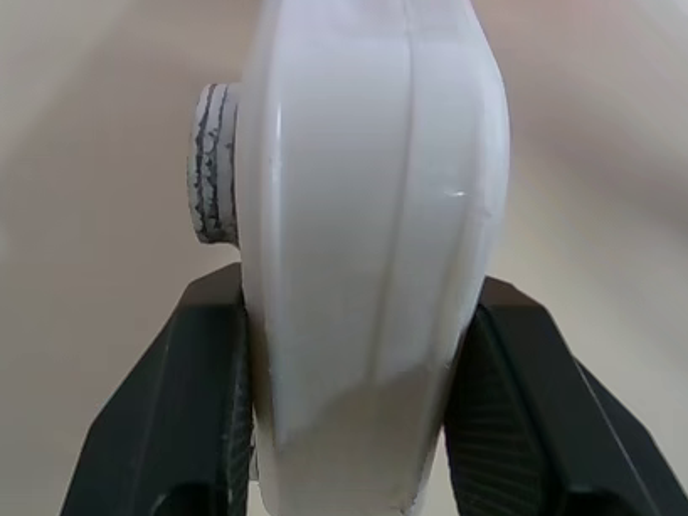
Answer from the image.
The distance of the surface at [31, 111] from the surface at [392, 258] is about 15 centimeters.
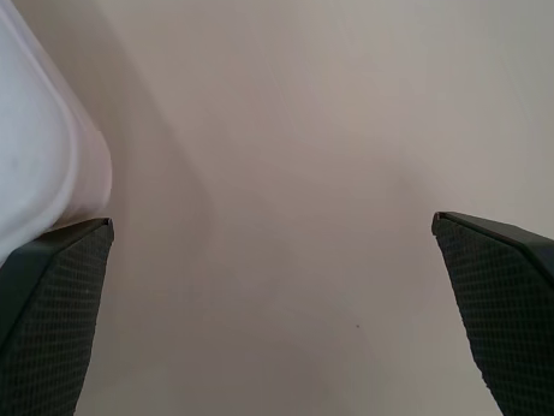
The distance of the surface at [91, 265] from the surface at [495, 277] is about 7 centimeters.
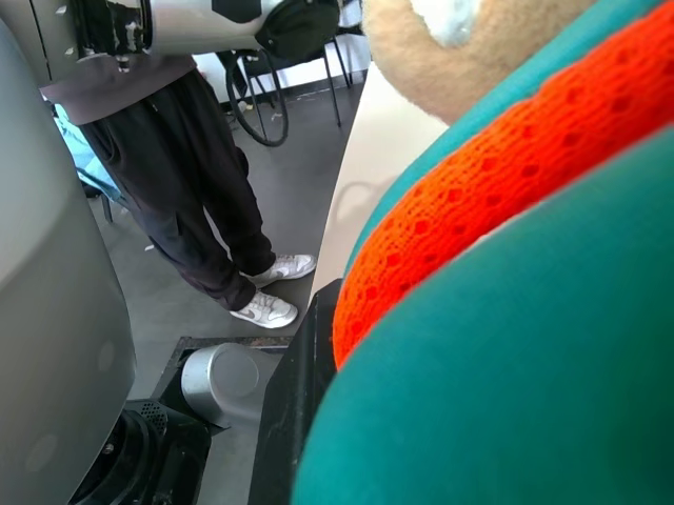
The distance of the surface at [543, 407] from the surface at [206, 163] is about 95 centimeters.
